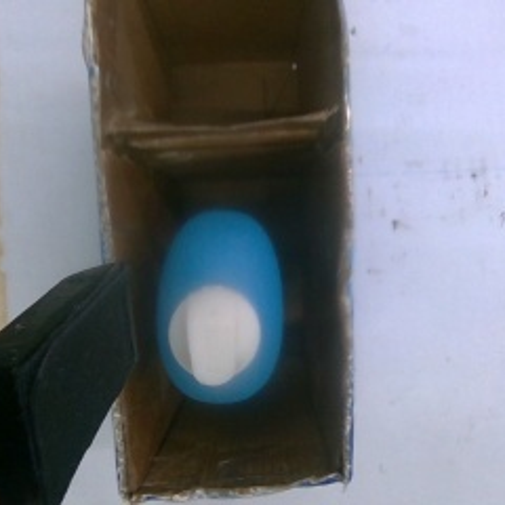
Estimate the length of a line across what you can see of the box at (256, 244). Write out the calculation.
Actual size ≈ 10.1 cm
Opposite edges: (107, 250), (351, 241)
Apparent size = sqrt((351 - 107)^2 + (250 - 241)^2) = 244 px
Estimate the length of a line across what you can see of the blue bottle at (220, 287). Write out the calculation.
Actual size ≈ 8.2 cm
Opposite edges: (220, 211), (220, 402)
Apparent size = 402 - 211 = 191 px
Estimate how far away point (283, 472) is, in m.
0.21
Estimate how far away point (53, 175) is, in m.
0.35
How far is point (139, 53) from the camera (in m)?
0.25
